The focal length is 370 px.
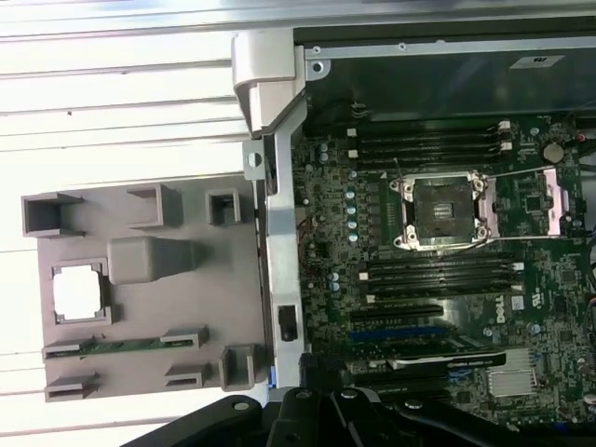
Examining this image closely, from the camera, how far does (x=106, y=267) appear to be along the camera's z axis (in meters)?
0.35

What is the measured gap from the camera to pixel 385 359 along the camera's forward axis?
0.29m

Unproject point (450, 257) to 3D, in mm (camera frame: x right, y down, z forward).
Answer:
(150, 28, 359)

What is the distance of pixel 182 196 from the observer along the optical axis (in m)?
0.37

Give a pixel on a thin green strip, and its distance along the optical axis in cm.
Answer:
(121,344), 35.5 cm

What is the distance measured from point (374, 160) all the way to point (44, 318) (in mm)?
361

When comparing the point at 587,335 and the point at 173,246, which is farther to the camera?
the point at 587,335

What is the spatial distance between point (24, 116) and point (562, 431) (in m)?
0.62

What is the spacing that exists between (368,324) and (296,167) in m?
0.17

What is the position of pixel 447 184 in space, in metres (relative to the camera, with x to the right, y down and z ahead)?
(0.148, -0.043, 0.360)

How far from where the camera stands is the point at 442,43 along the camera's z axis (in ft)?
0.70

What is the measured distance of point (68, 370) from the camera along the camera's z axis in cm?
35.9

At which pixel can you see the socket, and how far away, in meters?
(440, 211), 0.359 meters

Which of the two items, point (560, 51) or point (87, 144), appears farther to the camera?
point (87, 144)

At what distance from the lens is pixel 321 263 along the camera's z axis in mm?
356

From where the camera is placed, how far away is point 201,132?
0.38 m

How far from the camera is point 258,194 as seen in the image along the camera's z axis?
364mm

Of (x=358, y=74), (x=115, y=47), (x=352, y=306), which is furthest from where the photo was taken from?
(x=115, y=47)

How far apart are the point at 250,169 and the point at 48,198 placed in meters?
0.23
